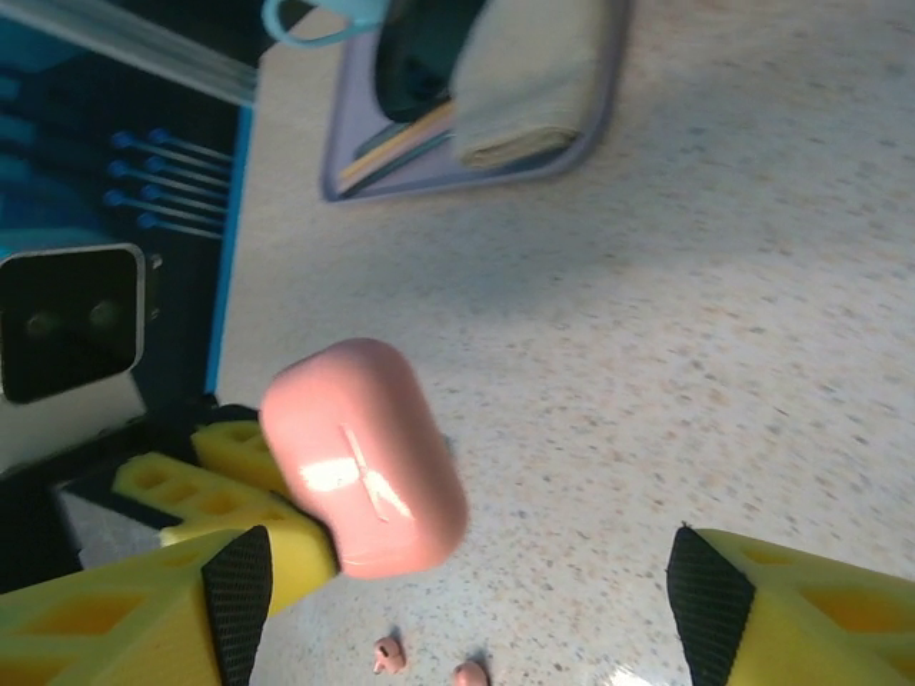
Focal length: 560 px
Operator: In which direction and by how much should the end effector translate sideways to align with the salmon-pink charging case at (353, 436)? I need it in mm. No need to be exact.
Robot: left by 26
Operator: if the hand moves 90 mm straight ahead, does it still fall short of the salmon-pink charging case at (353, 436)
Robot: Nope
